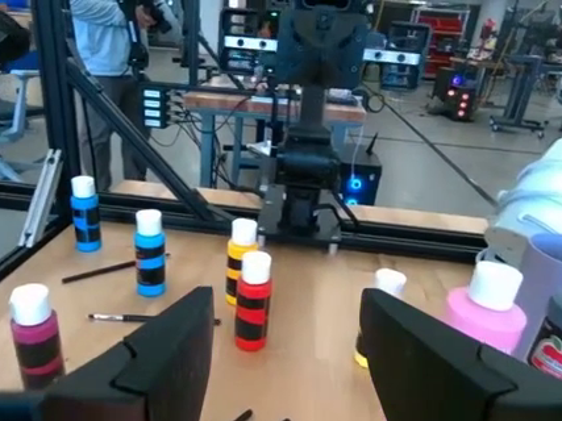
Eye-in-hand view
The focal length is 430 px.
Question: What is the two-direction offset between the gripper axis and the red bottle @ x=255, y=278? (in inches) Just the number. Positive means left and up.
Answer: 0.3, -4.8

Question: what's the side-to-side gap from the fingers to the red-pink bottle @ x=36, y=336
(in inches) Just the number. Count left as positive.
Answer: 7.0

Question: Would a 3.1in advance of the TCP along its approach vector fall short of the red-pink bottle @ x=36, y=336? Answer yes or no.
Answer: Yes.

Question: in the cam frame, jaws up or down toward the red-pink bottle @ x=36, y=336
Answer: down

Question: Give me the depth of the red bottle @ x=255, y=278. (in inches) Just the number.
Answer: 15.6

